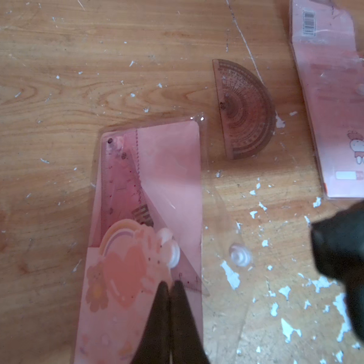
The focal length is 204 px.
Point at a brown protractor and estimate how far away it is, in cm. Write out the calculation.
Pixel: (243, 110)
Edge pixels: (240, 65), (253, 155)
Size in pixels = √((253 − 240)² + (155 − 65)²) = 91 px
Actual size ≈ 9.1 cm
Depth = focal length × actual size ÷ size in pixels = 204 × 9.1 ÷ 91 = 20.4 cm
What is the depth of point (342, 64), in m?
0.227
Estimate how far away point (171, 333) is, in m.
0.068
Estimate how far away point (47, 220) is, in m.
0.143
